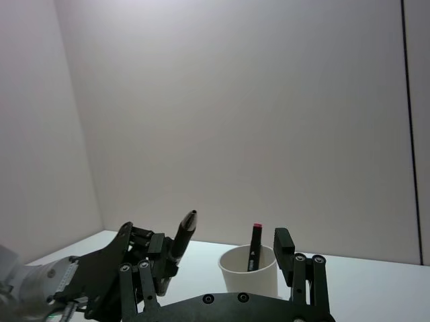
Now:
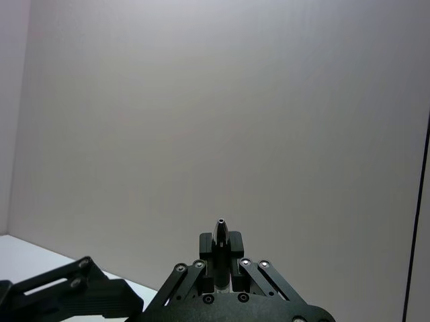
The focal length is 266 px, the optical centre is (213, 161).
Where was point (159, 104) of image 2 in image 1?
[181, 102]
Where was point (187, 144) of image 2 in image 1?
[211, 127]
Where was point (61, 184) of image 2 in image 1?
[128, 185]
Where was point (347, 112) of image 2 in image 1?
[329, 64]
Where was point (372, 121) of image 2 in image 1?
[351, 65]
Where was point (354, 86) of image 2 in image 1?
[329, 40]
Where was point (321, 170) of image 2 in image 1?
[320, 118]
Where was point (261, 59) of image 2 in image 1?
[249, 41]
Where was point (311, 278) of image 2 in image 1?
[334, 205]
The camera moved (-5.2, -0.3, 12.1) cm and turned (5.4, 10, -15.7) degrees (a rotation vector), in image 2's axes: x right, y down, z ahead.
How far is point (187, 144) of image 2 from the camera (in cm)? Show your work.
Same point in image 1: (211, 127)
Lens distortion: small
Corrected for the turn = (211, 127) rotated by (-5.4, -10, 15.7) degrees = (171, 146)
Disparity in x = 171 - 187 = -16 px
Pixels from centre = 171 - 213 = -42 px
Depth = (focal length × move right - pixels from centre × move ahead) / disparity = (266 × (-5.2) - (-42) × 12.1) / (-16) = (-1383.2 - (-508.2)) / (-16) = -875 / (-16) = 54.7 cm
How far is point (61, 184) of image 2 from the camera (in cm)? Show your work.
Same point in image 1: (128, 185)
Lens distortion: small
Corrected for the turn = (128, 185) rotated by (-5.4, -10, 15.7) degrees = (65, 180)
Disparity in x = 65 - 61 = 4 px, too small to triangulate
Estimated depth ≈ 67.1 cm
